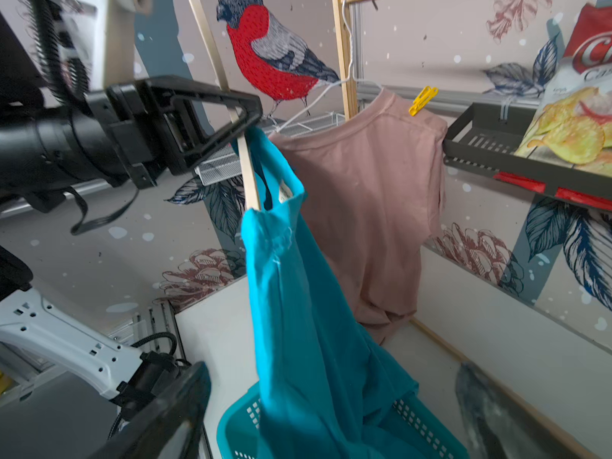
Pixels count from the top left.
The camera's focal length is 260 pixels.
the spot at (388, 290) depth value ... 59.3 cm
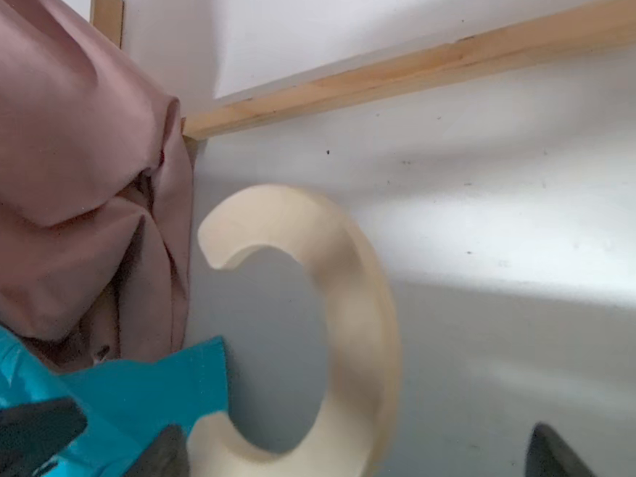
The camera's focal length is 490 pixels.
the spot at (609, 11) depth value ... 16.0 cm
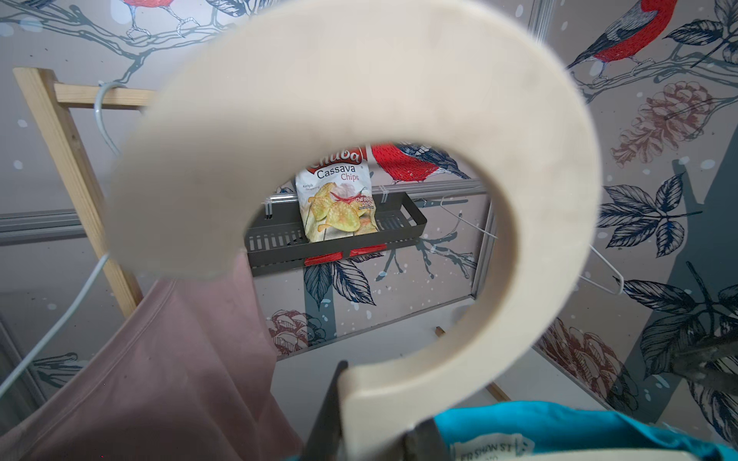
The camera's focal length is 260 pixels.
the spot at (662, 26) depth value ... 51.4 cm
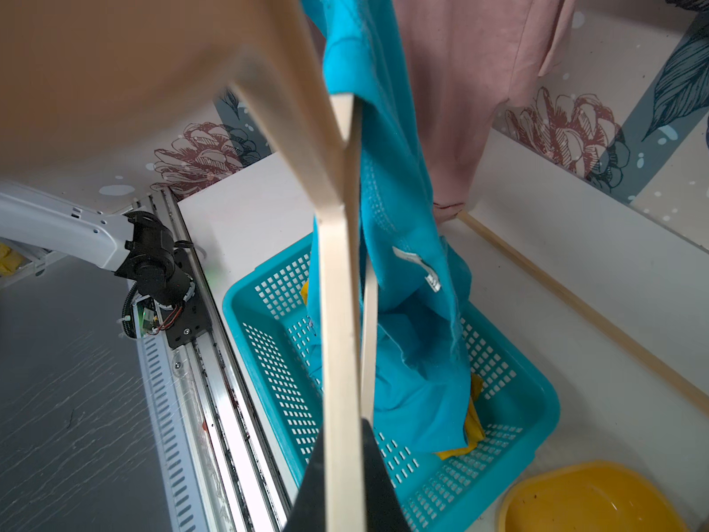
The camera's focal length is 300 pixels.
the spot at (147, 404) depth value ... 44.8 cm
